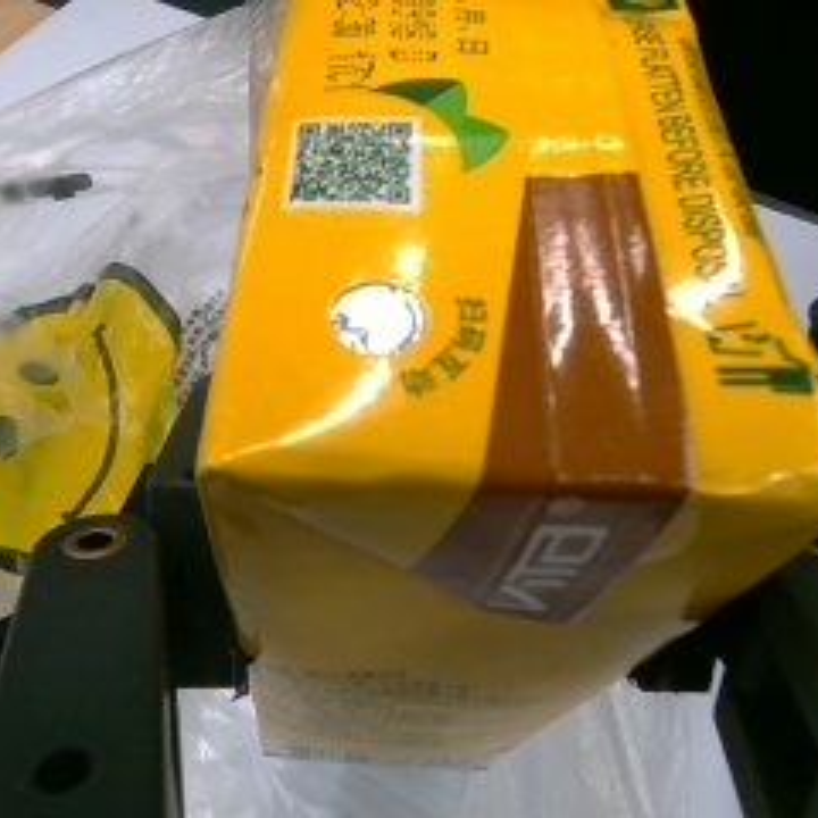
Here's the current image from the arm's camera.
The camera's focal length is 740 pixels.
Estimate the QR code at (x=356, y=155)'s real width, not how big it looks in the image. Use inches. 0.4 in
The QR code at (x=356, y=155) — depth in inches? 2.6 in
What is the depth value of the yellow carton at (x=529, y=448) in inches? 2.0 in
